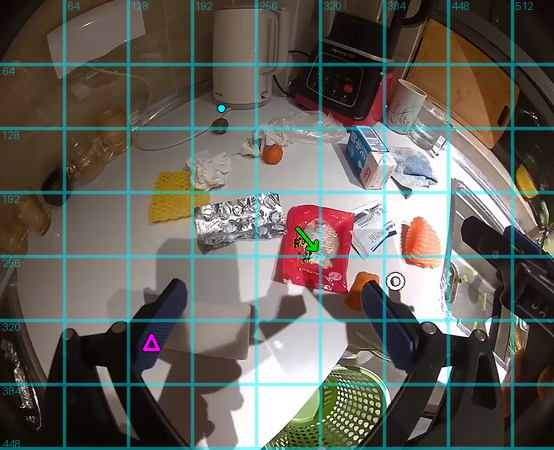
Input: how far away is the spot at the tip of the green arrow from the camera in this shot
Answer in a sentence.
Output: The camera depth at the spot at the tip of the green arrow is 275 mm.
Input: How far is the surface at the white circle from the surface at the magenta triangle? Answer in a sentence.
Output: As the crow flies, the surface at the white circle to the surface at the magenta triangle is 298 mm.
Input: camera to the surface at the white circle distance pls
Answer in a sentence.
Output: Seen from the camera, the surface at the white circle lies at a depth of 260 mm.
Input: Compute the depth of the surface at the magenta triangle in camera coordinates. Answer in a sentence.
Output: Seen from the camera, the surface at the magenta triangle lies at a depth of 64 mm.
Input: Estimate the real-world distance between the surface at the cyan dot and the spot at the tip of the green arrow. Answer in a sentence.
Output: Between the surface at the cyan dot and the spot at the tip of the green arrow, the distance is 399 mm.
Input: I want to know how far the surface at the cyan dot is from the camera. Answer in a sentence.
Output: From the look of it, the surface at the cyan dot is 446 mm from the camera.
